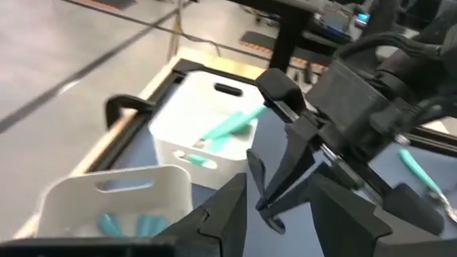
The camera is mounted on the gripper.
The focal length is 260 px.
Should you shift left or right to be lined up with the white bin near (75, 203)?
The answer is left.

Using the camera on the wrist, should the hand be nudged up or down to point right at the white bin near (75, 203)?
Go down to aim at the white bin near (75, 203).

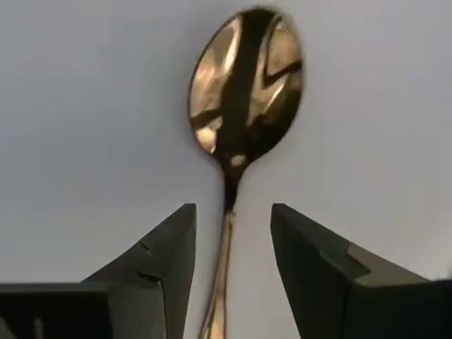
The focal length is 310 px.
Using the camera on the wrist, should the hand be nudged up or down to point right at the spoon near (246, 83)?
Go up to aim at the spoon near (246, 83).

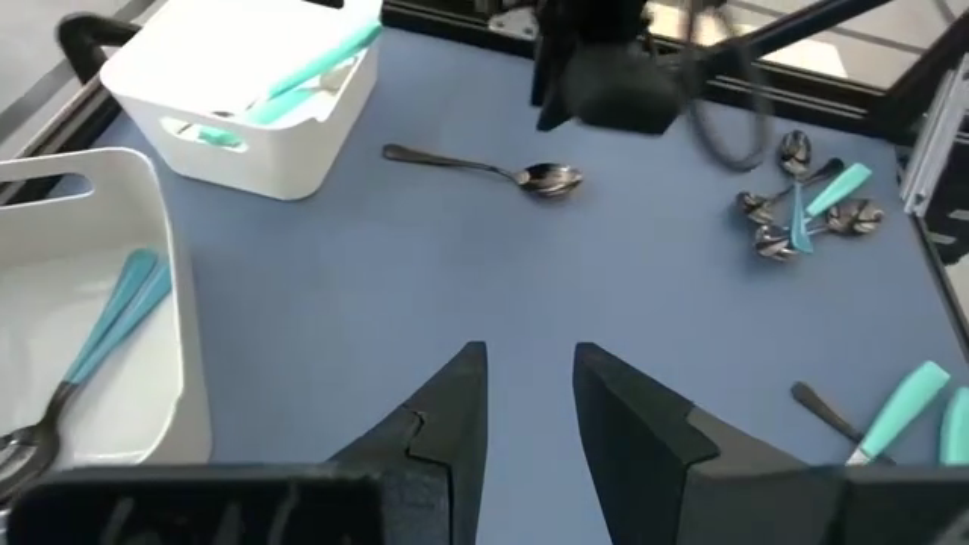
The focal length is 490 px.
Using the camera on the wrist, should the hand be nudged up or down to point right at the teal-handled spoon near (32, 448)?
Go down to aim at the teal-handled spoon near (32, 448).

